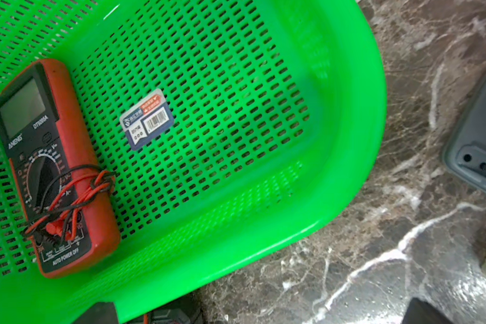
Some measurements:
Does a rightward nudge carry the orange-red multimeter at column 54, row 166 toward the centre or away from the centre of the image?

Toward the centre.

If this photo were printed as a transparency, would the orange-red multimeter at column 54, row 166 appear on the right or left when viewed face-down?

Right.

